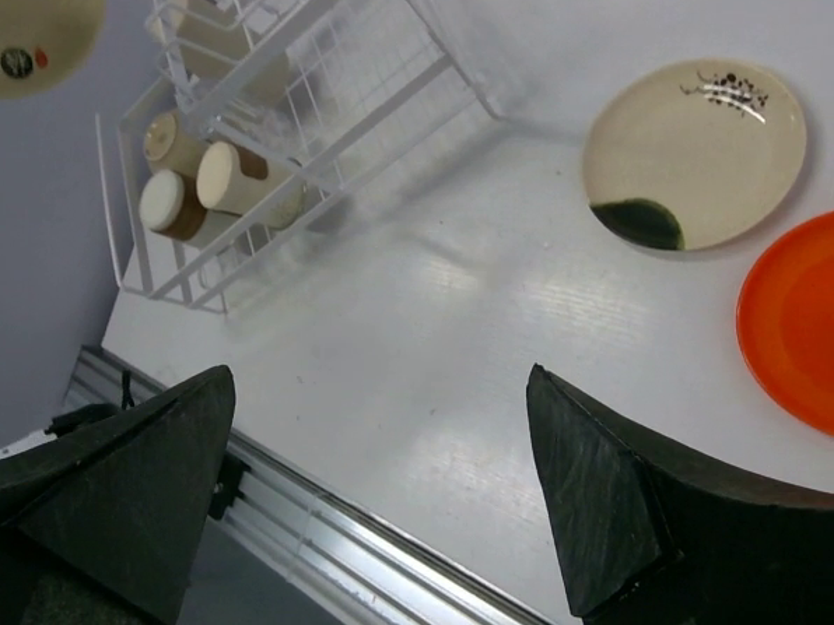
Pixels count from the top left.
When the orange plate located at (792,322) is dragged toward the photo's centre, which side of it trails, right or left?
Answer: right
If the orange plate located at (792,322) were pushed to the right in the image, would it end up nearer the photo's centre?
Answer: no
Where, left or right, would the small cream plate located at (694,150) be in a left-right mirrored copy of the picture?
Answer: left
